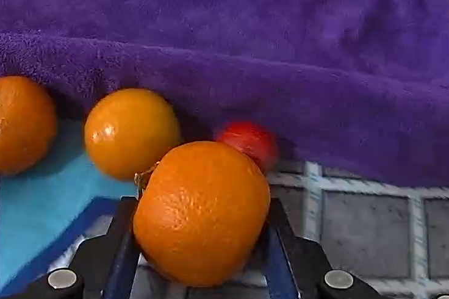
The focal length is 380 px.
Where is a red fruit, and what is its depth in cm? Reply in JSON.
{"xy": [245, 136], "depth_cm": 12.7}
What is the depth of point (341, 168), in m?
0.138
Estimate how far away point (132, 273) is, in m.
0.096
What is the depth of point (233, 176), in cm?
10.0
